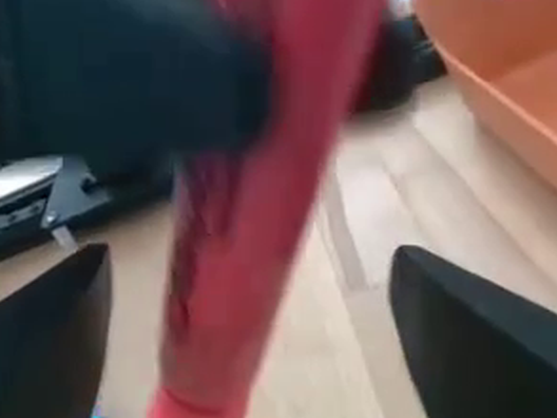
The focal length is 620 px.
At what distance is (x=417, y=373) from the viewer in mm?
102

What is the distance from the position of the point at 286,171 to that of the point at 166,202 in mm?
381

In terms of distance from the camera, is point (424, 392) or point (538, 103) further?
point (538, 103)

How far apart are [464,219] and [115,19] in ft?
0.884

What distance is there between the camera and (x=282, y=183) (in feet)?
0.246

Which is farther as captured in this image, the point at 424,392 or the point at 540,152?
the point at 540,152

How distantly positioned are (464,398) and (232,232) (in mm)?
39

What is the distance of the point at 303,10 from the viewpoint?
0.209 ft

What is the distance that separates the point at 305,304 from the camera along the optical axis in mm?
312

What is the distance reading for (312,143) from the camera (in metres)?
0.072

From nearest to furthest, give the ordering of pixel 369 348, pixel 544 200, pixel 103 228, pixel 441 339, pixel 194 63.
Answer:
pixel 194 63, pixel 441 339, pixel 369 348, pixel 544 200, pixel 103 228

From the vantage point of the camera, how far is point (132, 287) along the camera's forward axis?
1.238 ft

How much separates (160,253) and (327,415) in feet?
0.579

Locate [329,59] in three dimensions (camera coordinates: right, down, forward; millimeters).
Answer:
(5, -16, 67)

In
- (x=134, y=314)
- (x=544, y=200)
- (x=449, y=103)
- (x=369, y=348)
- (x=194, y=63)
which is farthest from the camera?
(x=449, y=103)

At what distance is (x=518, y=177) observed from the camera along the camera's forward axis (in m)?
0.329

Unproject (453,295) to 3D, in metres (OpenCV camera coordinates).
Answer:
(0.024, 0.012, 0.090)

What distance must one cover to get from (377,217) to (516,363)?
0.269 m

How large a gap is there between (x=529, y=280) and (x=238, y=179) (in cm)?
23.0

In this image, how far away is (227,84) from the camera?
2.68 inches

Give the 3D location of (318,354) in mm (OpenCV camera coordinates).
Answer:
(16, 64, 284)

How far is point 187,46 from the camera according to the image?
7.0 centimetres

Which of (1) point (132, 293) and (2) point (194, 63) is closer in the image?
(2) point (194, 63)
